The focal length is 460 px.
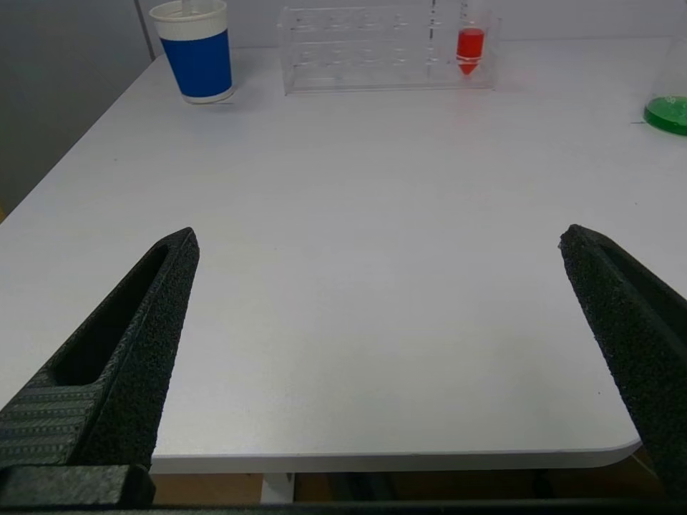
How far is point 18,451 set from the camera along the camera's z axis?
6.5 cm

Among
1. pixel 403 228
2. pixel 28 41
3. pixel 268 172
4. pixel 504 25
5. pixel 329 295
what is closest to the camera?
pixel 329 295

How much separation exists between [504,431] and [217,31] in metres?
0.470

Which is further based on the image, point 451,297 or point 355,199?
point 355,199

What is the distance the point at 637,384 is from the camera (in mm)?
88

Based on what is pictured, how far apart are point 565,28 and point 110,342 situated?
2.466 feet

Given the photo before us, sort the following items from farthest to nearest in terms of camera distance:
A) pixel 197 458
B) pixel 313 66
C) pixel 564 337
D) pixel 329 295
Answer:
pixel 313 66
pixel 329 295
pixel 564 337
pixel 197 458

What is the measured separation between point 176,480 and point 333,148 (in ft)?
1.003

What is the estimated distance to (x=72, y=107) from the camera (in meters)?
0.841

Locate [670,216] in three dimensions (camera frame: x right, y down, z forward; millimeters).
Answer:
(244, -31, 337)

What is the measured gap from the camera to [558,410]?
0.753 ft

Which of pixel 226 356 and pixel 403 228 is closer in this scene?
pixel 226 356

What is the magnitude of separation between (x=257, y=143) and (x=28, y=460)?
416mm

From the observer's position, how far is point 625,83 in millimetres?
526

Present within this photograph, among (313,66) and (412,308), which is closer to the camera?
(412,308)

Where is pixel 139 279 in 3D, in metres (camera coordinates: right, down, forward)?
(-0.043, 0.005, 0.099)

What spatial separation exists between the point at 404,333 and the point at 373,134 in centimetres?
24.8

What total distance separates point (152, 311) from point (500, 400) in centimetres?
19.6

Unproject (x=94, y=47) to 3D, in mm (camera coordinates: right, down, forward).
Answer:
(-409, -346, 757)

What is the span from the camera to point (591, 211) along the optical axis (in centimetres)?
34.7

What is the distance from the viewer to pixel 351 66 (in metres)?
0.552

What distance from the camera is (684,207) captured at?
34.5 cm

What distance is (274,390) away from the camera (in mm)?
247
